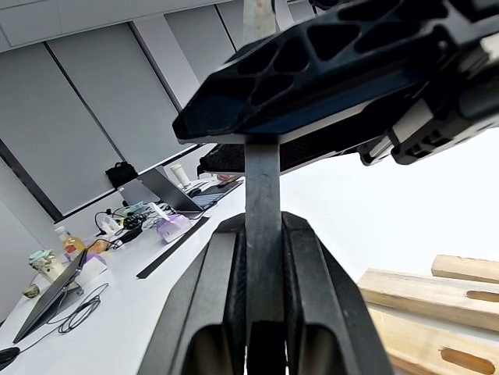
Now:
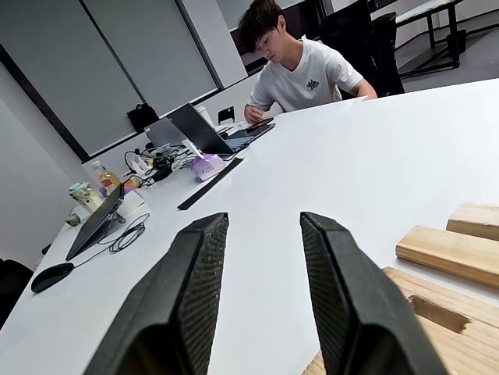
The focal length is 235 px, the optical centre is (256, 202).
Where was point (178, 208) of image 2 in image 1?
[137, 276]
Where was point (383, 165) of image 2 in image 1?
[330, 227]
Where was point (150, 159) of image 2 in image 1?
[121, 219]
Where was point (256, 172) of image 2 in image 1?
hidden
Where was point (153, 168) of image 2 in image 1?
[124, 228]
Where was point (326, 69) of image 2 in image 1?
hidden
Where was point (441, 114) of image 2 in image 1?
[380, 174]
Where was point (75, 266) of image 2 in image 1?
[21, 351]
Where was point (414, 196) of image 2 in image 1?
[353, 262]
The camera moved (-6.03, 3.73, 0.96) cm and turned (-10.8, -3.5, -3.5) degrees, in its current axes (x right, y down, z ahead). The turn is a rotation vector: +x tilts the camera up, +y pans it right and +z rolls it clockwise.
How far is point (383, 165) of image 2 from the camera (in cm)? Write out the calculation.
Same point in image 1: (330, 227)
Lens distortion: small
Corrected for the turn = (330, 227) rotated by (10.8, 3.5, 3.5) degrees = (345, 188)
Shift in x = 345 - 383 = -38 px
Pixels from centre = 345 - 256 = 89 px
Depth = (focal length × move right - pixels from centre × move ahead) / shift = (235 × (-6.03) - 89 × 0.96) / (-38) = (-1417.05 - 85.44) / (-38) = -1502.49 / (-38) = 39.5 cm
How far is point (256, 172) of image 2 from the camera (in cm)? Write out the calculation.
Same point in image 1: hidden, so can't triangulate
Depth by eye ≈ 62.8 cm
